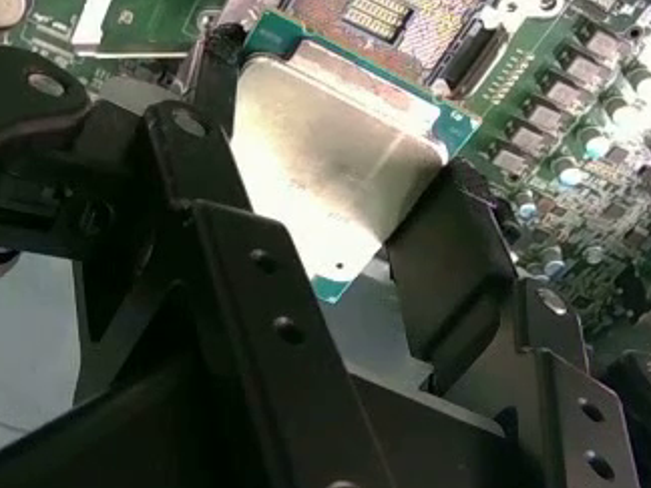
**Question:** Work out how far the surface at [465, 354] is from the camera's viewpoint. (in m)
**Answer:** 0.128 m.

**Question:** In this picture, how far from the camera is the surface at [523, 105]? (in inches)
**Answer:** 11.0 in.

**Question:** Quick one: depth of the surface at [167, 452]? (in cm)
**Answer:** 7.4 cm.

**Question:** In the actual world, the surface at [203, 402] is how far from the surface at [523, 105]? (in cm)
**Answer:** 22.5 cm.

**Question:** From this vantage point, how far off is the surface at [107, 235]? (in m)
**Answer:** 0.112 m.

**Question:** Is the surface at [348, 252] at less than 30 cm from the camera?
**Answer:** Yep.

